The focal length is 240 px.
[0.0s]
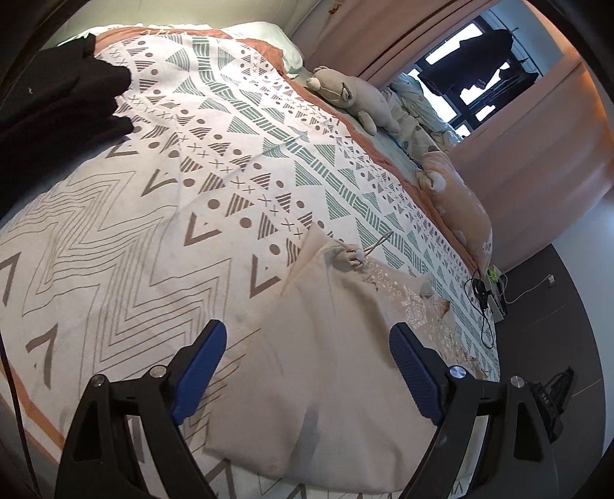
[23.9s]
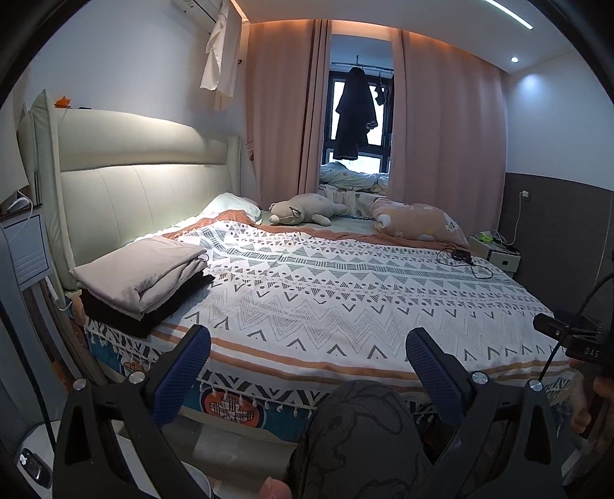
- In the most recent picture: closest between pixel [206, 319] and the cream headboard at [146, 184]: pixel [206, 319]
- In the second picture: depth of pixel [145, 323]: 15 inches
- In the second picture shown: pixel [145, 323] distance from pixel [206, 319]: 5 inches
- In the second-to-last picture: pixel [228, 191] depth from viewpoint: 11 inches
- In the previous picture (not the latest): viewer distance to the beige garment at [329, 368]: 9 inches
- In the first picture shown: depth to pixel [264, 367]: 7 inches
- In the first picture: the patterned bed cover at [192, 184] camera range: 9 inches
